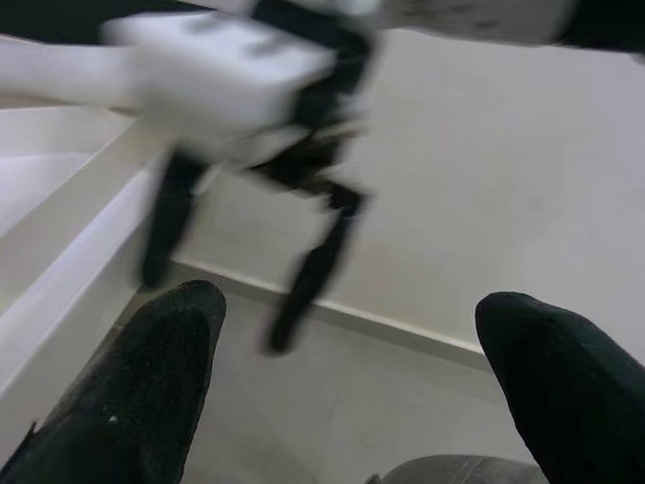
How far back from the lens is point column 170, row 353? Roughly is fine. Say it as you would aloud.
Three inches.
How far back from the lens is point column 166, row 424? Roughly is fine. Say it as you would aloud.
Three inches.
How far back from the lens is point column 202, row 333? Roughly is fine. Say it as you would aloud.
Three inches.
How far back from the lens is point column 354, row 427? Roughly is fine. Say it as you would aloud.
Thirty-three inches.
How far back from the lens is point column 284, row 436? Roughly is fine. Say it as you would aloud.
Thirty-three inches.
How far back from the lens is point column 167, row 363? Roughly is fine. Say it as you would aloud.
Three inches.
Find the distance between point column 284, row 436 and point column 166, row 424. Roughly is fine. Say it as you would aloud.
Thirty-three inches.
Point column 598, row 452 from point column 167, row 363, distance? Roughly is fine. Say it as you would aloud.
Three inches.
